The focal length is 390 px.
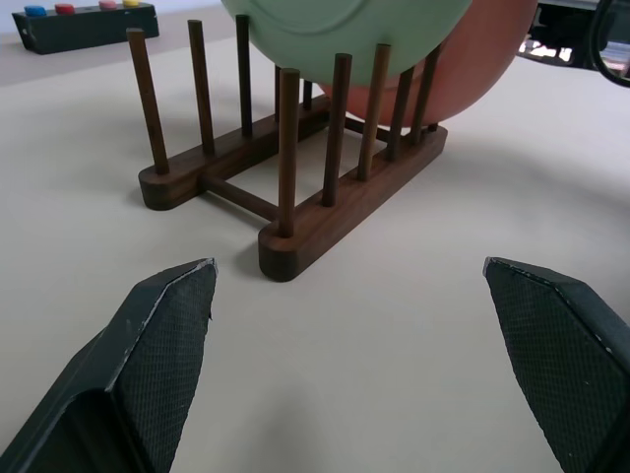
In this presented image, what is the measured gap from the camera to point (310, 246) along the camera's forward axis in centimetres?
17.8

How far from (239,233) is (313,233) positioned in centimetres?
4.5

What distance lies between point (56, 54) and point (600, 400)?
550 millimetres

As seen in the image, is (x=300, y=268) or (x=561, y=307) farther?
(x=300, y=268)

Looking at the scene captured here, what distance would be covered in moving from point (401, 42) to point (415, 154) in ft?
0.276

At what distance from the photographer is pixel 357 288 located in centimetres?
17.7

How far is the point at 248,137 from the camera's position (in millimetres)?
254

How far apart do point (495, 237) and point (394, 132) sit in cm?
8.4

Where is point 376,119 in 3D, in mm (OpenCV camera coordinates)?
(31, -60, 197)

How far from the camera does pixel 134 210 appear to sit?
0.685ft

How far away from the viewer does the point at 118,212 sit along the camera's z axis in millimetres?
207

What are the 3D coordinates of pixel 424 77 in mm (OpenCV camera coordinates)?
(65, -97, 232)

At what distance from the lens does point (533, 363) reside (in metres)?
0.080

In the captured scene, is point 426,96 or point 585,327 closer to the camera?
point 585,327

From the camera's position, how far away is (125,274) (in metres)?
0.171

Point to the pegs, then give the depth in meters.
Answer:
(340, 128), 0.174 meters

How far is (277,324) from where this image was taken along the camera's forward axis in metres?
0.157

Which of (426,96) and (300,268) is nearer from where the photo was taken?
(300,268)
